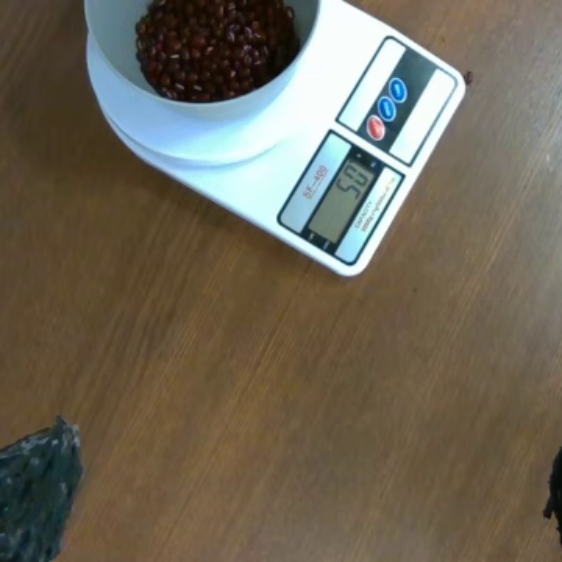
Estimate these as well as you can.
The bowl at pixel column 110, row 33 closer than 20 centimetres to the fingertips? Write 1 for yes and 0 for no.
0
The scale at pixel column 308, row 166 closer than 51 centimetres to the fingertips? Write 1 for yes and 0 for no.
1
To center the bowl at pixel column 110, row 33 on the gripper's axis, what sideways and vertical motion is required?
left 11.3 centimetres / up 7.3 centimetres
